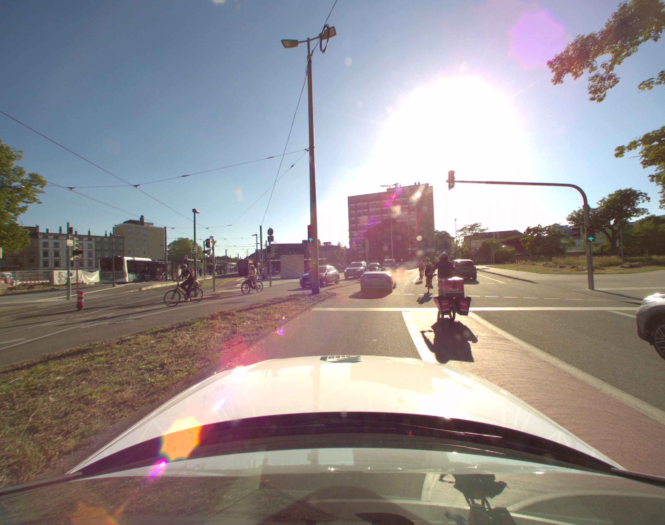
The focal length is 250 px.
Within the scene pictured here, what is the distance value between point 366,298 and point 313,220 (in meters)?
4.24

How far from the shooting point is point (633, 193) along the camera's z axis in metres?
36.1

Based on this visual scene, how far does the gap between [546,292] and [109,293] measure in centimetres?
2709

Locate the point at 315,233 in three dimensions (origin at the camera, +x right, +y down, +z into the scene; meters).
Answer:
(-1.01, -1.23, 11.50)

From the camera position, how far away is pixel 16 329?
723 cm

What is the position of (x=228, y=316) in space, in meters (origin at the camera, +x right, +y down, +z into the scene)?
(-2.86, 1.46, 6.56)

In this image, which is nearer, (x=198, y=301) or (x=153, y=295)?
(x=198, y=301)

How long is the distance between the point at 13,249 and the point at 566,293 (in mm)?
55754

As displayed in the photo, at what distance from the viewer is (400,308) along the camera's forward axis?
27.4 ft

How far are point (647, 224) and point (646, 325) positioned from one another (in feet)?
372

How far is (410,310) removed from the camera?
806 cm

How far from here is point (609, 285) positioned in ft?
42.7

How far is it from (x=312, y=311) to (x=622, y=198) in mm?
53594

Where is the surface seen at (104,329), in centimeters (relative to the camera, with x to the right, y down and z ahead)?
(-635, 184, 679)

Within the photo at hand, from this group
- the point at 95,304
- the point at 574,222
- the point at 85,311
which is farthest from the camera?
the point at 574,222

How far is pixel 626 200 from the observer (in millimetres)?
36422

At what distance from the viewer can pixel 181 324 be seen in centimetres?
599

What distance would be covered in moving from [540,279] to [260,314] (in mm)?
19131

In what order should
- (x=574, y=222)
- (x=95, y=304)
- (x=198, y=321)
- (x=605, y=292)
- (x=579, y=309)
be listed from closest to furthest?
(x=198, y=321) → (x=579, y=309) → (x=605, y=292) → (x=95, y=304) → (x=574, y=222)

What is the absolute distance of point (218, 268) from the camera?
6206cm

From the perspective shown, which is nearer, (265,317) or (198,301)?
(265,317)

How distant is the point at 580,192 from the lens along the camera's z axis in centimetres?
1239

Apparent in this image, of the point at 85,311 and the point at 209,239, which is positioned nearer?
the point at 85,311
